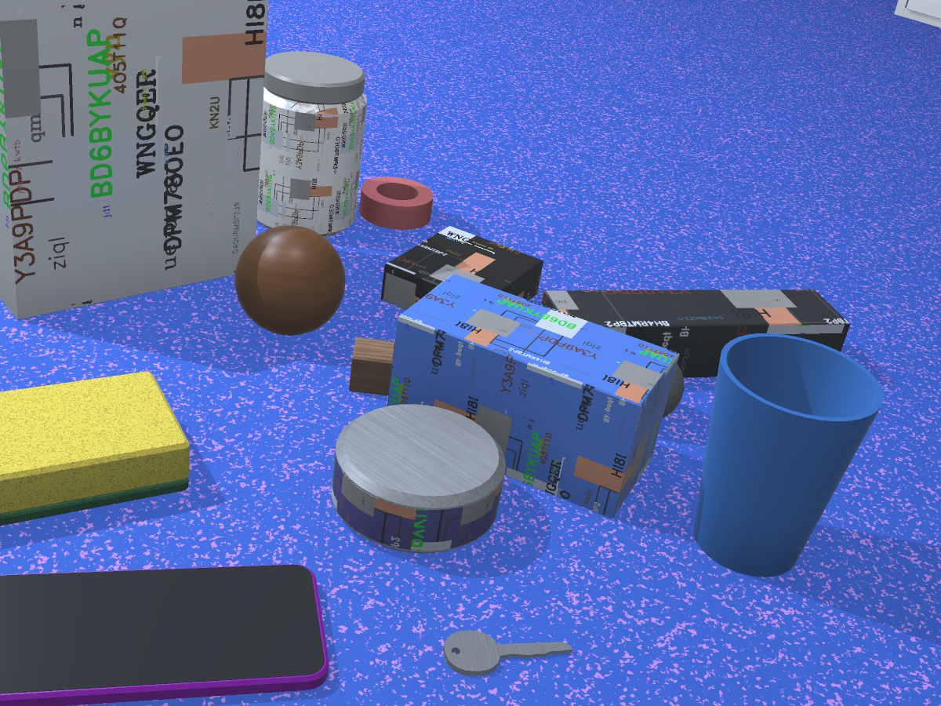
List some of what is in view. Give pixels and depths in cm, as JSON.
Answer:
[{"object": "can", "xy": [417, 478], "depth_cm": 55.9}]

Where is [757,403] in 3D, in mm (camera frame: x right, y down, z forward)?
(131, 23, 534)

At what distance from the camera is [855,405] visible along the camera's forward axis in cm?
57.4

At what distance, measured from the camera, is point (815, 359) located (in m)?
0.59

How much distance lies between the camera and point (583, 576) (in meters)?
0.57

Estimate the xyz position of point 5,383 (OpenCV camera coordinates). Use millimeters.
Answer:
(-253, 17, 637)

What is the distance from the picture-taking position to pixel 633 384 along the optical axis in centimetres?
59.0

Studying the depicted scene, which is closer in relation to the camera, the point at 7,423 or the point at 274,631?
the point at 274,631

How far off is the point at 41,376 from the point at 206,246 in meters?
0.15

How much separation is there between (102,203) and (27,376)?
11.4cm

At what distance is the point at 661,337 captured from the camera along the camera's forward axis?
0.72 meters

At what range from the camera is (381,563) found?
1.824 ft

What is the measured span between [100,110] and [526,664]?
1.277 ft

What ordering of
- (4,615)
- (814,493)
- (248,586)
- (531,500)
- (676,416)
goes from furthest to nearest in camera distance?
(676,416) > (531,500) > (814,493) > (248,586) > (4,615)

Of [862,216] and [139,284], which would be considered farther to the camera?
[862,216]

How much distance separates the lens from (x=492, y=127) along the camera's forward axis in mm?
1099

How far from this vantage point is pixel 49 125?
0.65 meters

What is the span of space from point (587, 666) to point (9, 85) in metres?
0.42
